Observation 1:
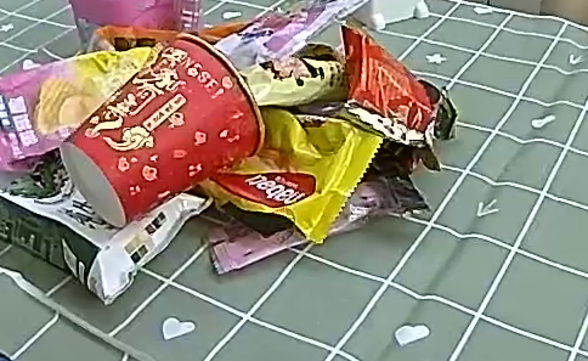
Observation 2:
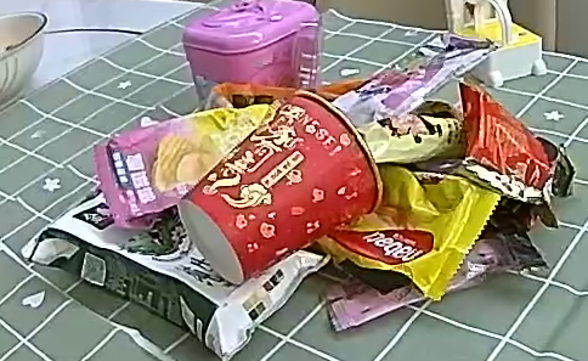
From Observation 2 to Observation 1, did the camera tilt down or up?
down
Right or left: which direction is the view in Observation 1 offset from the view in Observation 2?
right
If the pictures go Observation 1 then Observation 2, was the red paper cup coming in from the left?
yes
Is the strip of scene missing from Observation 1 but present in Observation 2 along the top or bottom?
top
